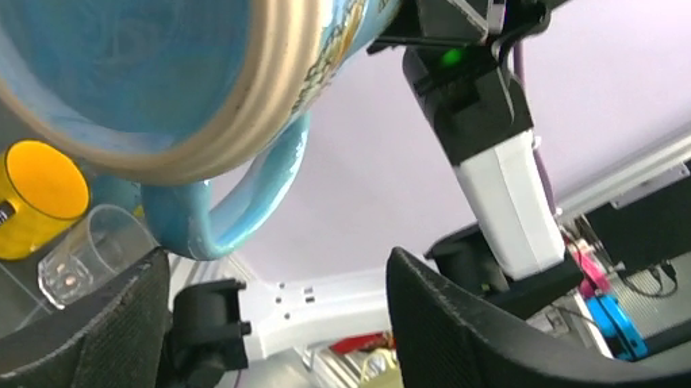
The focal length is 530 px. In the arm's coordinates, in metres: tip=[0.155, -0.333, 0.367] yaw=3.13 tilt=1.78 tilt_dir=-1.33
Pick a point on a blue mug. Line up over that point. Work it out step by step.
Blue mug: pixel (162, 20)
Where the gripper would land: below the picture
Error right in the picture: about -0.067 m
Error up in the picture: about -0.014 m, after correcting for the viewing angle (in raw pixels, the point is above the landing spot)
Picture right, in the arm's axes = (cos(yaw), sin(yaw)) = (cos(3.13), sin(3.13)) = (-1.000, 0.012)
Picture up, in the arm's axes = (-sin(yaw), cos(yaw)) = (-0.012, -1.000)
Move = error right * picture right + error up * picture up = -0.067 * (-1.000, 0.012) + (-0.014) * (-0.012, -1.000) = (0.067, 0.013) m
Goal = tip + move = (0.155, -0.333) + (0.067, 0.013) = (0.222, -0.320) m
Length of the move = sqrt(0.067^2 + 0.013^2) = 0.068 m
Lined up before moving (within 0.02 m)? 0.068 >= 0.02, so no
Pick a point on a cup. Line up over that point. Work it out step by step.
Cup: pixel (31, 194)
Where the gripper would land: below the picture
Error right in the picture: about -0.030 m
Error up in the picture: about 0.277 m
Picture right, in the arm's axes = (cos(yaw), sin(yaw)) = (cos(3.13), sin(3.13)) = (-1.000, 0.012)
Picture up, in the arm's axes = (-sin(yaw), cos(yaw)) = (-0.012, -1.000)
Move = error right * picture right + error up * picture up = -0.030 * (-1.000, 0.012) + 0.277 * (-0.012, -1.000) = (0.027, -0.277) m
Goal = tip + move = (0.155, -0.333) + (0.027, -0.277) = (0.182, -0.610) m
Length of the move = sqrt(0.027^2 + (-0.277)^2) = 0.278 m
Lined up before moving (within 0.02 m)? 0.278 >= 0.02, so no
